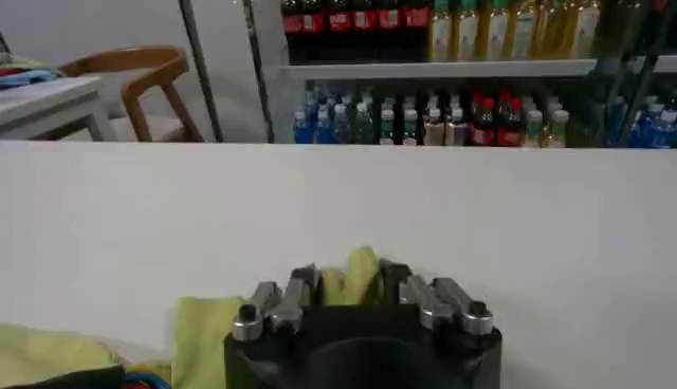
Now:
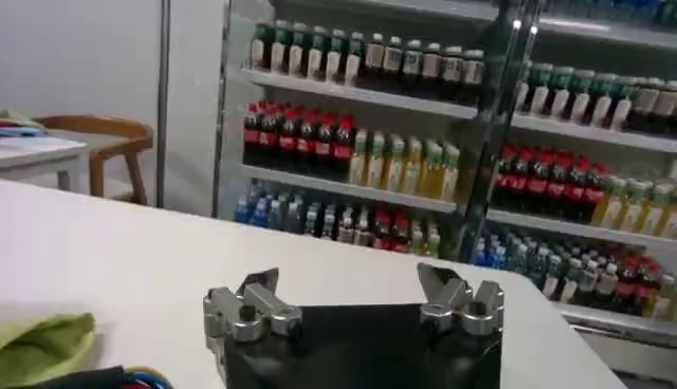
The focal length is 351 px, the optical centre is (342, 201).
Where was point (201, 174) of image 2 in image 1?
[251, 93]
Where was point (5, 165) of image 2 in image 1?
[8, 120]
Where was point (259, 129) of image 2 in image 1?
[301, 12]
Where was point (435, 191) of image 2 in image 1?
[561, 47]
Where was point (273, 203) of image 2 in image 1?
[337, 108]
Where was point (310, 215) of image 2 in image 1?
[385, 114]
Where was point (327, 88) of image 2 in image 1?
out of view
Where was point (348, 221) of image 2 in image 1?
[436, 114]
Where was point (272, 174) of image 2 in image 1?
[329, 71]
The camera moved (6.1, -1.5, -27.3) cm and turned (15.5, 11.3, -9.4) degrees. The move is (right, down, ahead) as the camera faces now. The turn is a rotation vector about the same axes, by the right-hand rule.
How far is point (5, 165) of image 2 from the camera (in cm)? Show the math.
Same point in image 1: (8, 120)
Lens distortion: small
Corrected for the turn = (8, 120) rotated by (-15.5, -11.3, 9.4) degrees = (-116, 139)
Shift in x = -116 - 5 = -121 px
Pixels from centre = -116 - 342 = -458 px
Depth = (focal length * move right - pixels from centre * move ahead) / shift = (351 * 6.1 - (-458) * (-27.3)) / (-121) = (2141.1 - 12503.4) / (-121) = -10362.3 / (-121) = 85.6 cm
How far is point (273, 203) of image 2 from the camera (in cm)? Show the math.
Same point in image 1: (337, 108)
Lens distortion: small
Corrected for the turn = (337, 108) rotated by (-15.5, -11.3, 9.4) degrees = (275, 199)
Shift in y = 199 - 203 = -4 px, too small to triangulate
Depth ≈ 143.3 cm
